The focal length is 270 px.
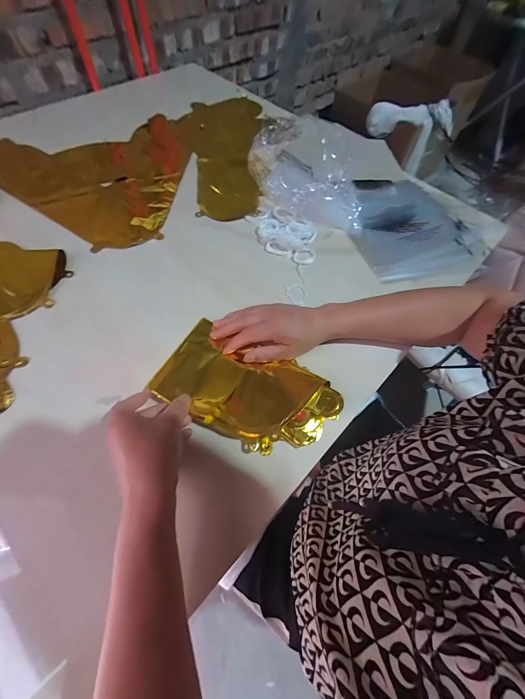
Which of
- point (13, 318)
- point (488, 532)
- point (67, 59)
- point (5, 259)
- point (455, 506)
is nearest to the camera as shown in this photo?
point (488, 532)

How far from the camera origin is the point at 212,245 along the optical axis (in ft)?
1.576

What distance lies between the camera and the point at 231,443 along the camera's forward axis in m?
0.330

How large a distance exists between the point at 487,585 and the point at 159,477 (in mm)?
232

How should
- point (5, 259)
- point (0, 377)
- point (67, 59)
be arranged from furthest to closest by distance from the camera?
point (67, 59) → point (5, 259) → point (0, 377)

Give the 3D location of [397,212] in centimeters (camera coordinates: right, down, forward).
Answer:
(27.5, -28.0, 55.2)

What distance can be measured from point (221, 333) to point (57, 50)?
94.2cm

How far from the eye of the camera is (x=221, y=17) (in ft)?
2.912

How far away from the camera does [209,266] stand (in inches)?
18.27

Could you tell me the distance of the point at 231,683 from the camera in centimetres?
81.5

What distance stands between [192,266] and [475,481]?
1.470 feet

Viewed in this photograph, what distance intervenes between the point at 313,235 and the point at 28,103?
851 mm

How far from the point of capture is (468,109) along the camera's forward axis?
1599 millimetres

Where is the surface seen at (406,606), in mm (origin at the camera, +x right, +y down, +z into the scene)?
(95, 171, 180)

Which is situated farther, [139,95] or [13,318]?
[139,95]

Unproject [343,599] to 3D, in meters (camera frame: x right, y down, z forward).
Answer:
(0.065, 0.201, 0.217)

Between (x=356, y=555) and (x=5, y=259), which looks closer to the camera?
(x=356, y=555)

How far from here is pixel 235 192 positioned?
545 millimetres

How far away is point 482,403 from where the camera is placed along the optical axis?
28.1 centimetres

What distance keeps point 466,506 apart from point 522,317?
209 millimetres

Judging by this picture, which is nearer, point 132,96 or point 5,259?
point 5,259

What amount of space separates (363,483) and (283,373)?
0.540ft

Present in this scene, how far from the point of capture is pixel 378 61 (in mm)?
1692
